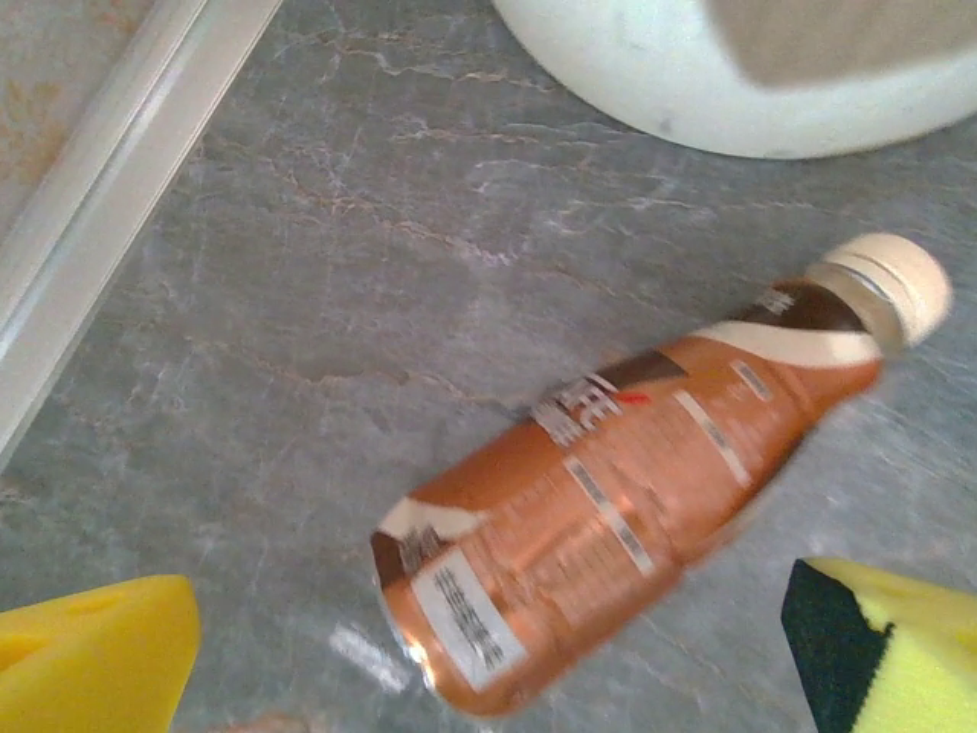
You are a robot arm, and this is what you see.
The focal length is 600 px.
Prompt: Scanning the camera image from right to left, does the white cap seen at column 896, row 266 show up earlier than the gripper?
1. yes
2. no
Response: 1.

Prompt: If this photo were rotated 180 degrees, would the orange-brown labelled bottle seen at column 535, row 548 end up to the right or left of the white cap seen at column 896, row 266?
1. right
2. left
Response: 1.

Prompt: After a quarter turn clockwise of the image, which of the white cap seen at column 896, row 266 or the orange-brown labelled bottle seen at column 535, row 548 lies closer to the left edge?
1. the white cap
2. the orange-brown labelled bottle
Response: 2.

